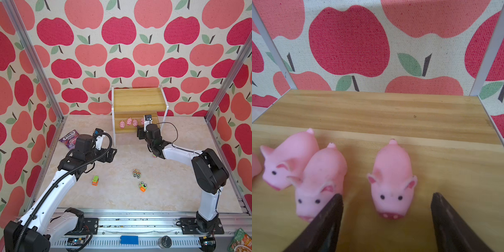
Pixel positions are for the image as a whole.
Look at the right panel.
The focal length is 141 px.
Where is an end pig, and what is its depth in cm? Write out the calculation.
Position in the image: (391, 174)
Endpoints: (370, 186), (412, 173)
Size in the image = √((412 − 370)² + (186 − 173)²) = 44 px
Actual size ≈ 3.0 cm
Depth = focal length × actual size ÷ size in the image = 141 × 3.0 ÷ 44 = 9.6 cm
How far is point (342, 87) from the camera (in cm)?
38.1
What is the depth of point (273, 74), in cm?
39.9
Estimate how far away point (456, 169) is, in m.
0.121
